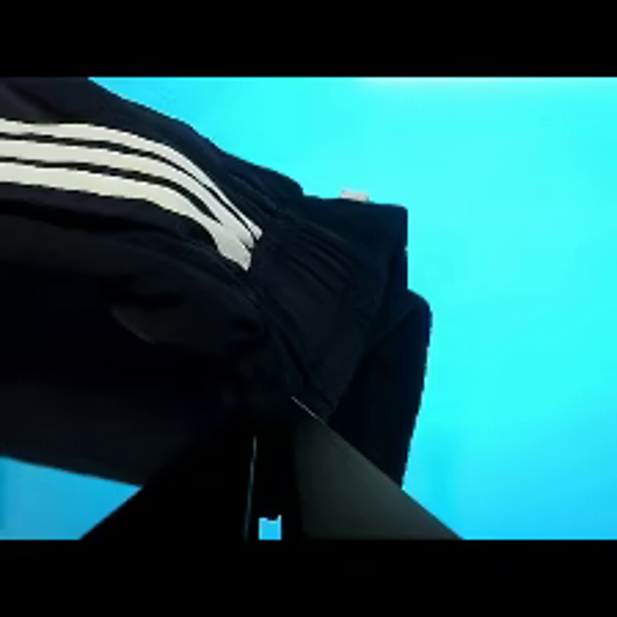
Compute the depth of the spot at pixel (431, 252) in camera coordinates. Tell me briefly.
Estimated at 400 millimeters.

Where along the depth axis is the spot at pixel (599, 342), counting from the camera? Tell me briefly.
I'd estimate 384 millimeters.

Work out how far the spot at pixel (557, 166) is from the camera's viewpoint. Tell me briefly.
About 381 millimeters from the camera.

